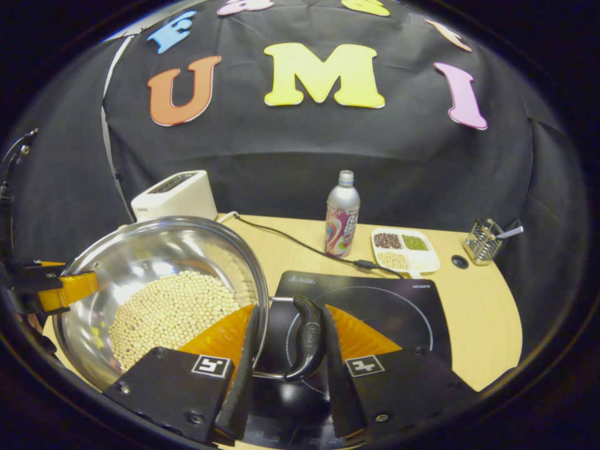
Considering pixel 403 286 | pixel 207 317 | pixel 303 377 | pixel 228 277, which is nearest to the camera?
pixel 303 377

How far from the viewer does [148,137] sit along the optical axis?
0.541 meters

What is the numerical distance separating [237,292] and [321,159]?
0.503m

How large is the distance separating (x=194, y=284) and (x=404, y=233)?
48.8 centimetres

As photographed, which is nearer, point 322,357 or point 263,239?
point 322,357

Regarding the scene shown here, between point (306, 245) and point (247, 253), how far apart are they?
287mm

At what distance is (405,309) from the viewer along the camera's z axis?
0.793ft

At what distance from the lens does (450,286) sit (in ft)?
1.019

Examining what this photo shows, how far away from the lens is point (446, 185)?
0.529 m

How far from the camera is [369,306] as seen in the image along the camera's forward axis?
25.6 cm

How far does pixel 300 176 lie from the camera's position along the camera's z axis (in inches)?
24.10

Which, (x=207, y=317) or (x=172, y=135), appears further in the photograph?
(x=172, y=135)

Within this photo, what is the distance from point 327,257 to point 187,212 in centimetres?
34.4

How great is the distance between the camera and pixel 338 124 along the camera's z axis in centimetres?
51.4

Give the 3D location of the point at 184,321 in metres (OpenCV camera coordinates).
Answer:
(-0.122, 0.117, 0.165)

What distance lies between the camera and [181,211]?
39.5 centimetres

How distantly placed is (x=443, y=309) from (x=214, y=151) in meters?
0.757

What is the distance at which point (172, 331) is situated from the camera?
5.90 inches

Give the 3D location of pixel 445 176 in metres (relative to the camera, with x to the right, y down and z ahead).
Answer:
(0.482, -0.183, 0.515)

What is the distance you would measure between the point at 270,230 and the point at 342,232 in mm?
207

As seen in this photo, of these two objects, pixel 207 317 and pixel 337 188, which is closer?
pixel 207 317

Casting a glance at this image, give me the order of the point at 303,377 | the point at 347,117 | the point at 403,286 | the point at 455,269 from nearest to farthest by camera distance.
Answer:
the point at 303,377
the point at 403,286
the point at 455,269
the point at 347,117

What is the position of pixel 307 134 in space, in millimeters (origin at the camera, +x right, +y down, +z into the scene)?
(25, -307, 542)
